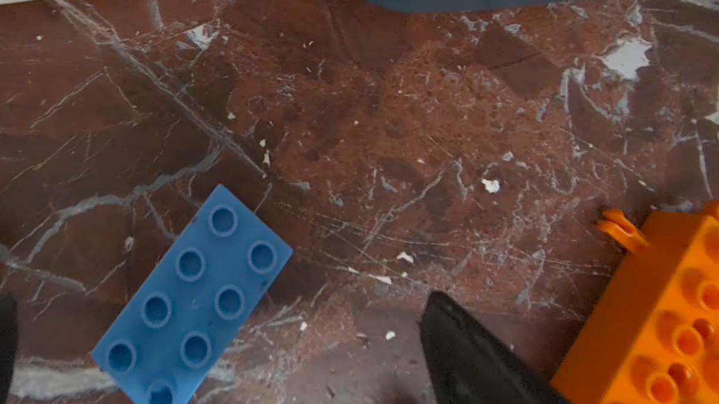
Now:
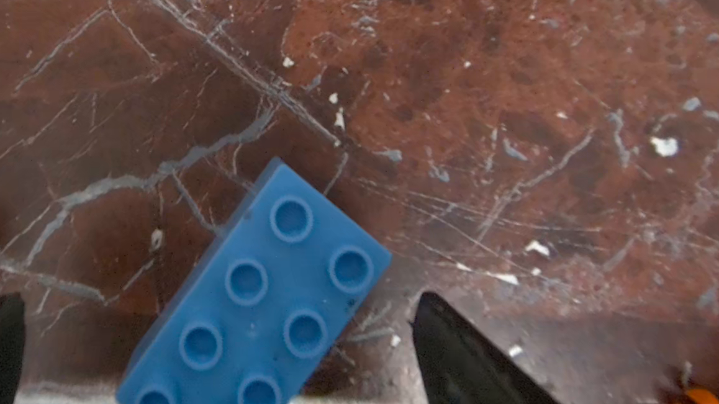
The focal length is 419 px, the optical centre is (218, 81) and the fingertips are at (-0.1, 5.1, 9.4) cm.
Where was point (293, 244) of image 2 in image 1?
[224, 238]
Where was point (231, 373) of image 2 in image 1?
[177, 333]
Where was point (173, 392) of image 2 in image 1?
[134, 345]
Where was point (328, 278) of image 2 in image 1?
[246, 263]
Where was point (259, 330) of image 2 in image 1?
[198, 304]
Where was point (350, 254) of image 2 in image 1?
[262, 246]
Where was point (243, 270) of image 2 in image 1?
[188, 255]
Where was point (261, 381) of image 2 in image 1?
[197, 337]
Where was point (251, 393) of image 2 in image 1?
[190, 346]
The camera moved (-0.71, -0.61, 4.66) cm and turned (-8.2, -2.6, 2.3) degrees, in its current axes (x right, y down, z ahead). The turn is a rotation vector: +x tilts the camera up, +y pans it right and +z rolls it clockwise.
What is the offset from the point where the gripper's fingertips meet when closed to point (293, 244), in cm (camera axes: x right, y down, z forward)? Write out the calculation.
In image 1: (224, 238)
Lens distortion: small
Corrected for the turn = (224, 238) rotated by (8.2, 2.6, -2.3) degrees = (247, 172)
Parallax in y = 172 - 244 = -72 px
Pixels from centre = 172 - 81 = 91 px
Depth = (focal length * move down - pixels from centre * move ahead) / parallax = (419 * (-0.61) - 91 * 4.66) / (-72) = (-255.59 - 424.06) / (-72) = -679.65 / (-72) = 9.4 cm
Right of the camera ≈ 1.7 cm
Down from the camera ≈ 3.4 cm
From the fingertips = (right, down, depth) - fingertips = (1.7, 3.4, 9.4) - (-0.1, 5.1, 9.4) = (1.8, -1.7, 0.0) cm
Would closing now pinch that exact spot? maybe
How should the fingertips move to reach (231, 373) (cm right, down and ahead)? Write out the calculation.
In image 1: (177, 333)
Lens distortion: small
Corrected for the turn = (177, 333) rotated by (8.2, 2.6, -2.3) degrees = (207, 258)
Parallax in y = 258 - 373 = -115 px
Pixels from centre = 258 - 81 = 177 px
Depth = (focal length * move down - pixels from centre * move ahead) / parallax = (419 * (-0.61) - 177 * 4.66) / (-115) = (-255.59 - 824.82) / (-115) = -1080.41 / (-115) = 9.4 cm
Right of the camera ≈ 0.3 cm
Down from the camera ≈ 6.1 cm
From the fingertips = (right, down, depth) - fingertips = (0.3, 6.1, 9.4) - (-0.1, 5.1, 9.4) = (0.4, 1.0, 0.0) cm
Would closing now pinch that exact spot? yes
